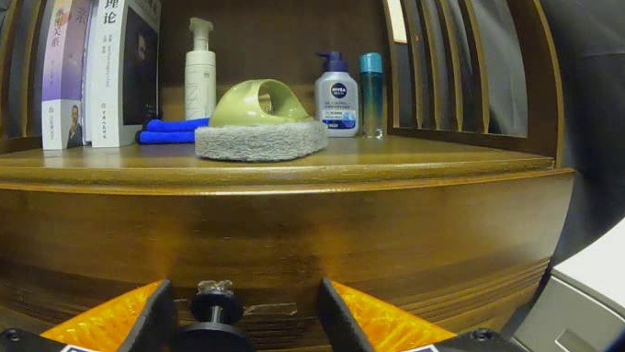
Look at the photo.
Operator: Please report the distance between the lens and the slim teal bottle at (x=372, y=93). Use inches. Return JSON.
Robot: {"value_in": 17}
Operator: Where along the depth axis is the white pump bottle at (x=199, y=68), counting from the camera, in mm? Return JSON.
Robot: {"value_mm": 352}
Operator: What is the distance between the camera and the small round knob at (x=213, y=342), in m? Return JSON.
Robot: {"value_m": 0.11}
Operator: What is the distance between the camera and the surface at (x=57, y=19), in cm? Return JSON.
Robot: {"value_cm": 20}
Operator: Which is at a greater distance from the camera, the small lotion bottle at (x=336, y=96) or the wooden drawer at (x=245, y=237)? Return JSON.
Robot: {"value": "small lotion bottle"}
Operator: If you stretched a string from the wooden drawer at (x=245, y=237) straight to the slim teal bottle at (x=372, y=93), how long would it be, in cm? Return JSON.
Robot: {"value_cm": 35}
